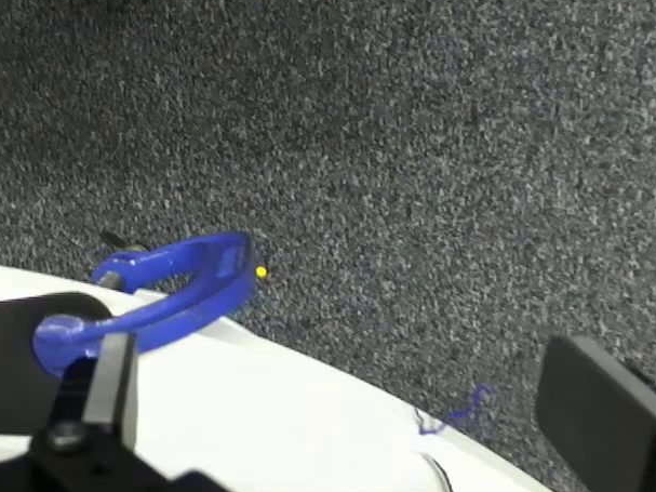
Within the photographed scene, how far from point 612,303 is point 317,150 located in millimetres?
464

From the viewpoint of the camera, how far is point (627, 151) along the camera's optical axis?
3.490 feet

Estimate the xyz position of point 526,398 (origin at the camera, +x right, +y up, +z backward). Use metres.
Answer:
(0.282, -0.224, -1.145)

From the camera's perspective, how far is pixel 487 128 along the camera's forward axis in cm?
103.7

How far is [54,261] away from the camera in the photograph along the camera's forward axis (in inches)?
40.40

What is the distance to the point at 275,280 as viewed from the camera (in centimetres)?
106.5

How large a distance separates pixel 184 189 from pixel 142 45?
0.658 feet

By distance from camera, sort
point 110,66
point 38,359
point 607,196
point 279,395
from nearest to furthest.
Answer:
point 38,359, point 279,395, point 110,66, point 607,196

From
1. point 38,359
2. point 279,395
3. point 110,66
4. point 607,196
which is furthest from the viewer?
point 607,196

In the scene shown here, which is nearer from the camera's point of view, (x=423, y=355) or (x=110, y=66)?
(x=110, y=66)

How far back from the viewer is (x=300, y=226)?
3.436 feet

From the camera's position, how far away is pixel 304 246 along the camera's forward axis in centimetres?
105.5

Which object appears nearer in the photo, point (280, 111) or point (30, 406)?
point (30, 406)

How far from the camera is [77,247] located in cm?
102.5

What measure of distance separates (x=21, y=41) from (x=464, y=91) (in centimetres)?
59.1

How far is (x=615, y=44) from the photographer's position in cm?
102.6

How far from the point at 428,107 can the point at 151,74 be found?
36.9cm

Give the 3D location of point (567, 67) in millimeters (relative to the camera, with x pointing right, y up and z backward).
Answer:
(298, 227, -1028)

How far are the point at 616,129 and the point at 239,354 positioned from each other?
86.7 cm

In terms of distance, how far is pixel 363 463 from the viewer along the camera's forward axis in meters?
0.31

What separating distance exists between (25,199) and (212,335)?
79.3cm

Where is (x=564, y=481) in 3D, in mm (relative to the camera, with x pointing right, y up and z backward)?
(345, -354, -1179)
